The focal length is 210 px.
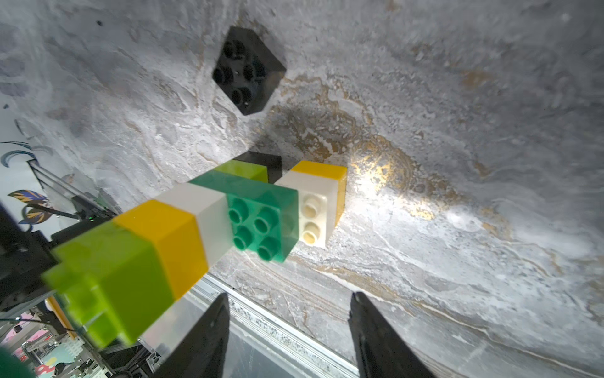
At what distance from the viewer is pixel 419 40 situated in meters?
0.095

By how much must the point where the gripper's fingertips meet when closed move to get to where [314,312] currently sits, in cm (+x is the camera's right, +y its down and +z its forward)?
(2.0, 6.5, 11.0)

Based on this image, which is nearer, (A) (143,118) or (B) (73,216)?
(A) (143,118)

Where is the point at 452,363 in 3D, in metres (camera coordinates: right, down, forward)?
(0.115, 0.121, 0.152)

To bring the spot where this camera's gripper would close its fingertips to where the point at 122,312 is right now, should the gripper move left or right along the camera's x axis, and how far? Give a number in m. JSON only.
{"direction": "left", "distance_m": 0.060}

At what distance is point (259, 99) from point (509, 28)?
115 millimetres

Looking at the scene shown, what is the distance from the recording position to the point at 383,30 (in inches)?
3.93

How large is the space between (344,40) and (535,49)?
2.97 inches

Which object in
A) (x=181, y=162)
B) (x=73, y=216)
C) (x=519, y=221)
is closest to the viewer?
(x=519, y=221)

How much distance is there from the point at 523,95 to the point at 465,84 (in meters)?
0.021

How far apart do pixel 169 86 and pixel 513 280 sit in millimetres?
265

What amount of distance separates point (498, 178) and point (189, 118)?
8.30 inches

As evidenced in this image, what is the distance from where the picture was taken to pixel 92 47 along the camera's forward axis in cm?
20.7

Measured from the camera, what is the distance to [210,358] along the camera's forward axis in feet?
0.245

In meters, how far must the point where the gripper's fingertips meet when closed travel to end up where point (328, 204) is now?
0.047

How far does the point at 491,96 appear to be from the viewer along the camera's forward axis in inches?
3.60

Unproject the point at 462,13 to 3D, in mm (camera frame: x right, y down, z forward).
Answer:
(70, -65, 86)

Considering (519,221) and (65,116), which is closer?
(519,221)

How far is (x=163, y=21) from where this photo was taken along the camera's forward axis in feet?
0.514

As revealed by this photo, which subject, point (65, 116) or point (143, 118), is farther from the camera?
point (65, 116)

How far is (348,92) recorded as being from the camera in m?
0.117

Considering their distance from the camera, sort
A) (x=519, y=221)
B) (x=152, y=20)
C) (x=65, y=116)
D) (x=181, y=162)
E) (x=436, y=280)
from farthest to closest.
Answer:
(x=65, y=116), (x=181, y=162), (x=152, y=20), (x=436, y=280), (x=519, y=221)

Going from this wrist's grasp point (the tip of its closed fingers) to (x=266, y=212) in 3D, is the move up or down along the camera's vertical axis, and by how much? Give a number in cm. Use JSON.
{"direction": "up", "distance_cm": 3.9}

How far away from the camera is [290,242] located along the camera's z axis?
0.363 ft

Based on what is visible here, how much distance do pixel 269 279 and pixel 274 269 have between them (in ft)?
0.063

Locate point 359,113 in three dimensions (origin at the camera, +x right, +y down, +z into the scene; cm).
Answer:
(3.7, -3.7, 11.8)

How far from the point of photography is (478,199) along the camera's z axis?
10.7 centimetres
